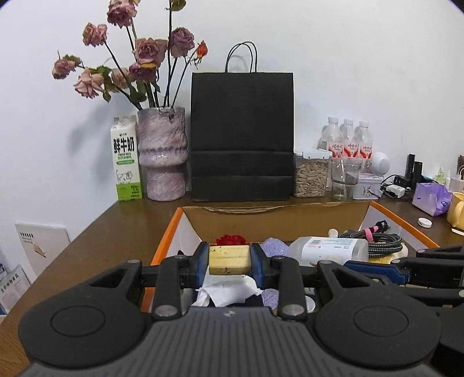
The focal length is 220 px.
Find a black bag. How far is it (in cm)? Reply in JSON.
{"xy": [242, 136], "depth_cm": 51.9}
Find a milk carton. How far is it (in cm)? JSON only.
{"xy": [126, 158], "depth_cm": 53.6}
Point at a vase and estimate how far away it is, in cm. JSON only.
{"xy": [162, 154], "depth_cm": 51.1}
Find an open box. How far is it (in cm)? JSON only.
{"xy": [167, 241], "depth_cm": 22.8}
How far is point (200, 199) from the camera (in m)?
0.56
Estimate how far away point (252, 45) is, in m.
0.54
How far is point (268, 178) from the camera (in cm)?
54.3
